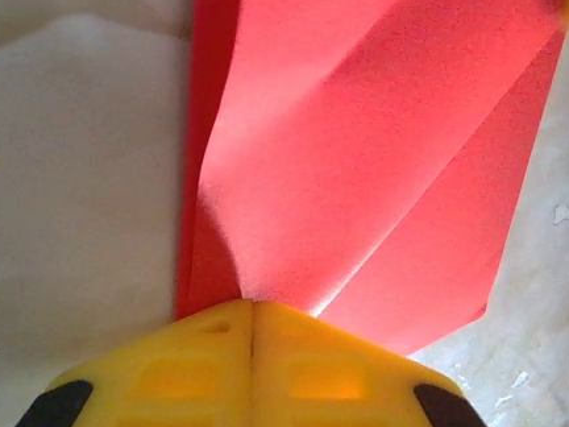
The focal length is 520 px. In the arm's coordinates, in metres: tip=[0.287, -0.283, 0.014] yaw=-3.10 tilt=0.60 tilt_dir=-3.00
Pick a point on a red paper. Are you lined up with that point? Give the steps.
Red paper: pixel (372, 78)
Going straight down, the gripper lands at: (248, 323)
Error right in the image: about 0.022 m
Error up in the image: about 0.044 m
Image right, in the arm's axes = (cos(yaw), sin(yaw)) = (cos(-3.10), sin(-3.10)) = (-0.999, -0.042)
Image up, in the arm's axes = (-sin(yaw), cos(yaw)) = (0.042, -0.999)
Move = error right * image right + error up * image up = 0.022 * (-0.999, -0.042) + 0.044 * (0.042, -0.999) = (-0.020, -0.045) m
Target = tip + move = (0.287, -0.283) + (-0.020, -0.045) = (0.267, -0.328) m
Distance to move = sqrt((-0.020)^2 + (-0.045)^2) = 0.049 m
Lined up (within 0.02 m)? 0.049 >= 0.02, so no
